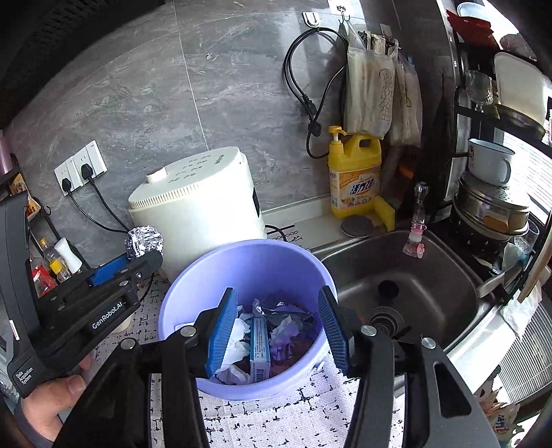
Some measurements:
line length the foil ball at pixel (144, 242) to the lilac bin at pixel (206, 268): 11.5 cm.
the steel sink at pixel (407, 282) z-depth: 50.0 cm.
the yellow detergent bottle at pixel (354, 175) camera range: 46.6 cm.
the patterned mat at pixel (293, 417) range from camera: 21.8 cm.
farther item, the lilac bin at pixel (206, 268) vs the small blue box at pixel (258, 348): The lilac bin.
the foil ball at pixel (144, 242) range from camera: 16.5 cm.
pixel (206, 272) distance from viewpoint: 27.1 cm.
pixel (151, 263) distance from lens: 16.1 cm.
